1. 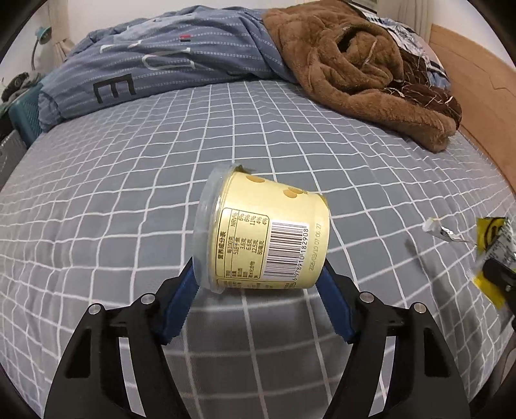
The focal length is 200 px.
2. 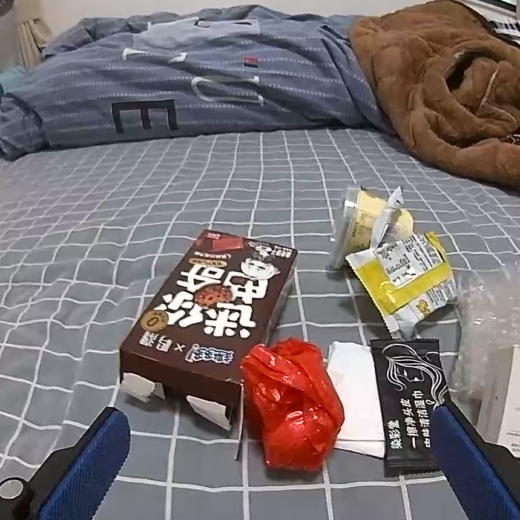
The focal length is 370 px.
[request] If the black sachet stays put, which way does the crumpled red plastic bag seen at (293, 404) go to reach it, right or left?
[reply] Right.
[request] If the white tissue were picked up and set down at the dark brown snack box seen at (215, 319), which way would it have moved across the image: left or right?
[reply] Left.
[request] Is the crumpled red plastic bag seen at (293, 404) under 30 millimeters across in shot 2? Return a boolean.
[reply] False
